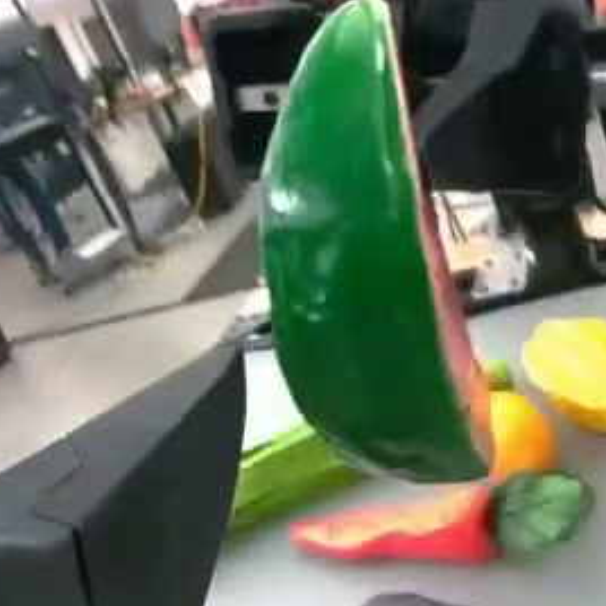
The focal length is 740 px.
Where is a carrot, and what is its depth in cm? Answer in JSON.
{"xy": [521, 514], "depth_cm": 41.3}
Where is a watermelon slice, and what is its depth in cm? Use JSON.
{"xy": [369, 324], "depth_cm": 10.8}
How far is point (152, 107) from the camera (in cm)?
462.2
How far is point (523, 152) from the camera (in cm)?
21.9
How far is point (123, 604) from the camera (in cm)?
6.6
